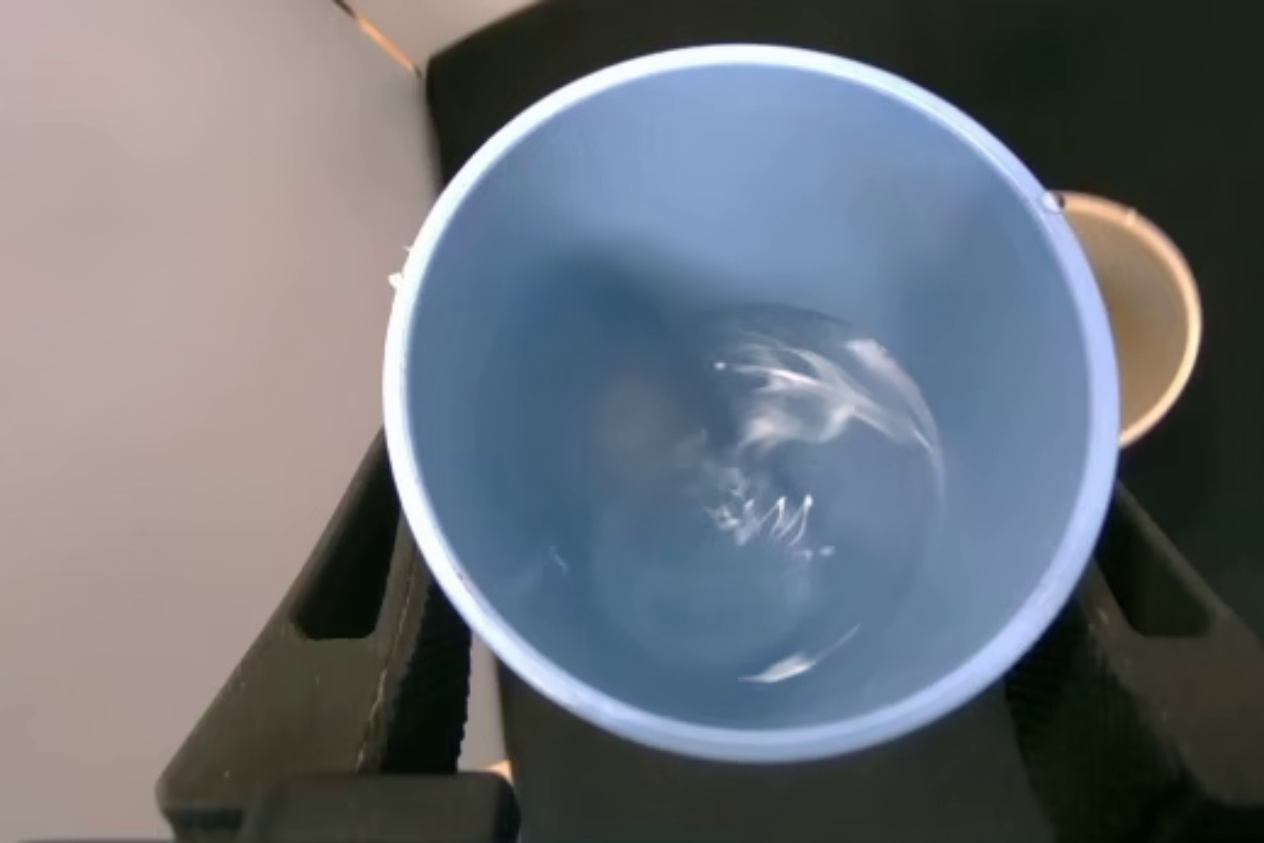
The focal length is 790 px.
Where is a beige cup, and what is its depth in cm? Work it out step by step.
Position in the image: (1133, 254)
Edge pixels: (1119, 205), (1169, 408)
Size in the image = sqrt((1169 - 1119)^2 + (408 - 205)^2) = 209 px
Real size ≈ 6.0 cm
Depth = focal length * real size / size in the image = 790 * 6.0 / 209 = 22.7 cm
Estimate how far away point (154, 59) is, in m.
0.334
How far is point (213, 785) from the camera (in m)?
0.066
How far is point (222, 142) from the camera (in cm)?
35.8
